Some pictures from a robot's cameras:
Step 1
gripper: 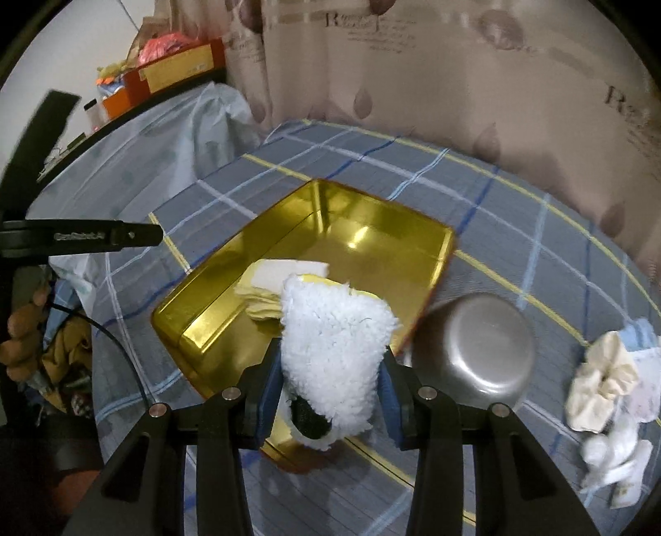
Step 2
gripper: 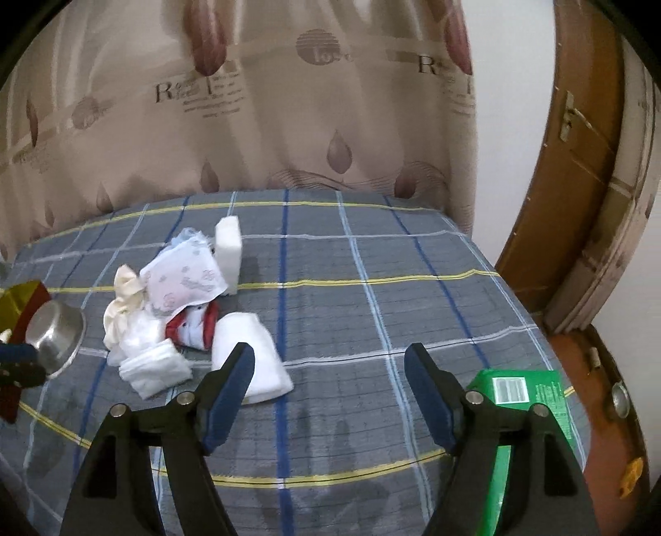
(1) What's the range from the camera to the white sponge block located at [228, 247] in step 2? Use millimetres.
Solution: About 243 mm.
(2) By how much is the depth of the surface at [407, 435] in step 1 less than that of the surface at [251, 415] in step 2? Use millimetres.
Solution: 115 mm.
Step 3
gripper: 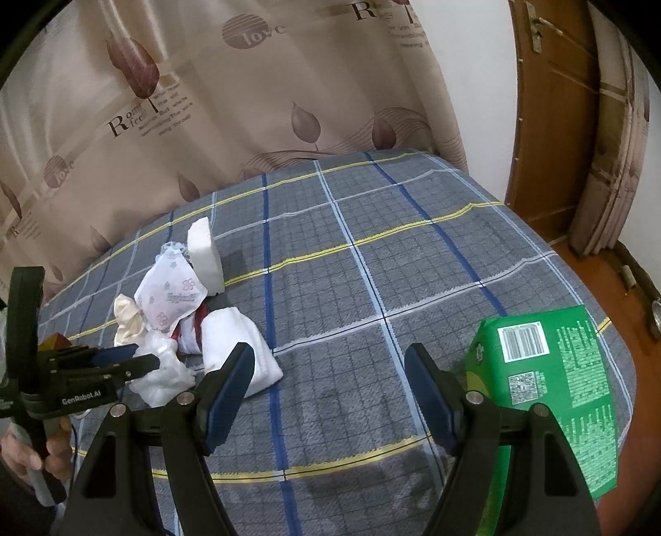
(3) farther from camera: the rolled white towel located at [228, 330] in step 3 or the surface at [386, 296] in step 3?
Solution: The surface at [386, 296] in step 3.
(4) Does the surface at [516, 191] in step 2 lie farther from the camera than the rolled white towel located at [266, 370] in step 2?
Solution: Yep.
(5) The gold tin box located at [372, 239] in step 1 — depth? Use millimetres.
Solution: About 273 mm.
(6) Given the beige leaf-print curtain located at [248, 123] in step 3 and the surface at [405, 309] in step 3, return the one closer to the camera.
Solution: The surface at [405, 309] in step 3.
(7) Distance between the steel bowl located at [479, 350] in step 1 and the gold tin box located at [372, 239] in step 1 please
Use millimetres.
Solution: About 165 mm.
